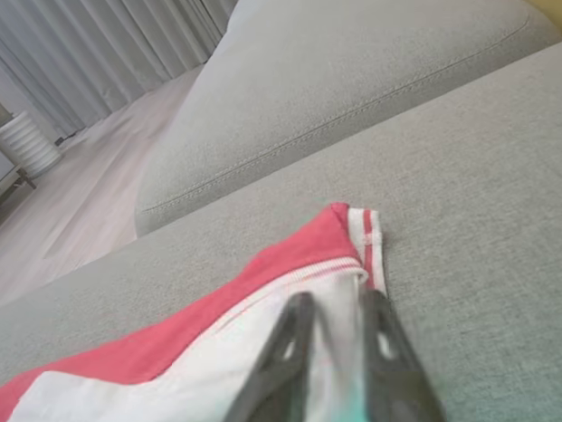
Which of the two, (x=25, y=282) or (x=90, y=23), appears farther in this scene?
(x=90, y=23)

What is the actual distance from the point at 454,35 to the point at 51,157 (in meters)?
3.271

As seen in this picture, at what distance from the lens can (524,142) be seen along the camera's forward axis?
0.213 metres

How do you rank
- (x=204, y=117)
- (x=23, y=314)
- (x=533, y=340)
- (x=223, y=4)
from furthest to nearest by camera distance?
(x=223, y=4) → (x=204, y=117) → (x=23, y=314) → (x=533, y=340)

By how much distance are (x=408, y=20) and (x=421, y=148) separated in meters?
0.356

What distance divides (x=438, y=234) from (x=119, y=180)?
2.091m

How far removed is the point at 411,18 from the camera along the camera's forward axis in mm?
554

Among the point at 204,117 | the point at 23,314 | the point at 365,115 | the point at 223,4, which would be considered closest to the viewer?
the point at 23,314

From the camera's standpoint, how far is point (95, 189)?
2.204m

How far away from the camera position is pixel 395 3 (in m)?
0.625

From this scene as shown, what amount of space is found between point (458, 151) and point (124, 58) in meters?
3.791

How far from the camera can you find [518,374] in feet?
0.400

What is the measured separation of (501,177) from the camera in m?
0.198

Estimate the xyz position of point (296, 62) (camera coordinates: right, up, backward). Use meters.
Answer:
(0.022, 0.191, -0.612)

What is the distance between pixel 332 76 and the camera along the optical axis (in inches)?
21.07

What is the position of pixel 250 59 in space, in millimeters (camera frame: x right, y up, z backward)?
(-46, 237, -753)

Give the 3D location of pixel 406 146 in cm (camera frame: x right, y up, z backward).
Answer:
(7.7, 3.9, -27.3)

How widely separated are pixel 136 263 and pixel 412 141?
0.205m

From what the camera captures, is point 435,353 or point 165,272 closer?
point 435,353

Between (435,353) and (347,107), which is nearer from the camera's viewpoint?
(435,353)

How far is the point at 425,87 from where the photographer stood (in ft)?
1.536

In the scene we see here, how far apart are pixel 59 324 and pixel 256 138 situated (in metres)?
0.309

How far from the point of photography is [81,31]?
3.569m
